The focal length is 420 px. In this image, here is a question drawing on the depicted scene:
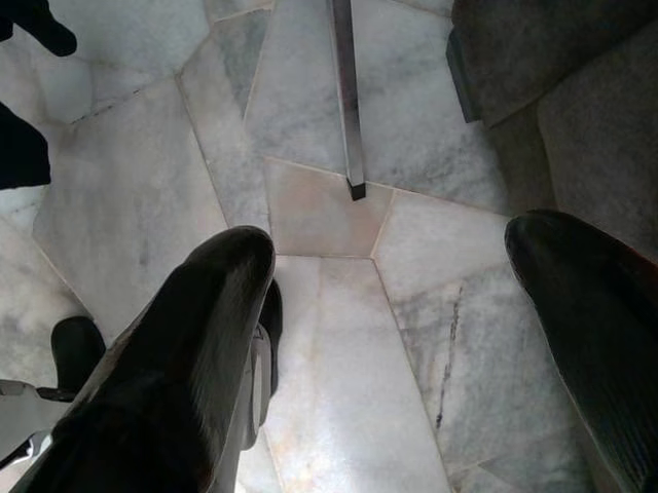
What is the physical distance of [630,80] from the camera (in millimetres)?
339

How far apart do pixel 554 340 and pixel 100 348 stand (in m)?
0.690

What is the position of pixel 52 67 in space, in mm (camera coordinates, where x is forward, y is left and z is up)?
(637, 424, 268)

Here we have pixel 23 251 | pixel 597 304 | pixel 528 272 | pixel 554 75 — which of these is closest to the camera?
pixel 597 304

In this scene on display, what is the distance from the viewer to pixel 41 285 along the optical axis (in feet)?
2.058

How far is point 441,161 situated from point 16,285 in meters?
0.676

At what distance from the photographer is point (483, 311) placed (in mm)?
667

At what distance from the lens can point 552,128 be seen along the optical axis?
1.423ft

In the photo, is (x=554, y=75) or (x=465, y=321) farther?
(x=465, y=321)

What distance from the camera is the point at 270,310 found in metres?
0.623

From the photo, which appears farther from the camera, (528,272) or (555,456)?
(555,456)

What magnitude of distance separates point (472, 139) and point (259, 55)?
0.359 m

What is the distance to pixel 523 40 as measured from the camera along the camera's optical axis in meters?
0.444

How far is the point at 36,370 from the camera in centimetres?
63.1

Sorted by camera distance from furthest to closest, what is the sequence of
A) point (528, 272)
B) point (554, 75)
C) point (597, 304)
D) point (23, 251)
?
point (23, 251) → point (554, 75) → point (528, 272) → point (597, 304)

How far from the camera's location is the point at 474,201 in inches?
26.02

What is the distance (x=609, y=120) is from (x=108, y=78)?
2.179 feet

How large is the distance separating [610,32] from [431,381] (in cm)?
51.1

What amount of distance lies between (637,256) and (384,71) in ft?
2.114

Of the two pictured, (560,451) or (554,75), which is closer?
(554,75)

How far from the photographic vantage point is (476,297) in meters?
0.666

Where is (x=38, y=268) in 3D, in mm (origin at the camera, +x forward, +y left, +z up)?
(627, 439, -41)

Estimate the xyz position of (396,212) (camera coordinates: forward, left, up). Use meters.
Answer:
(0.653, -0.105, 0.046)
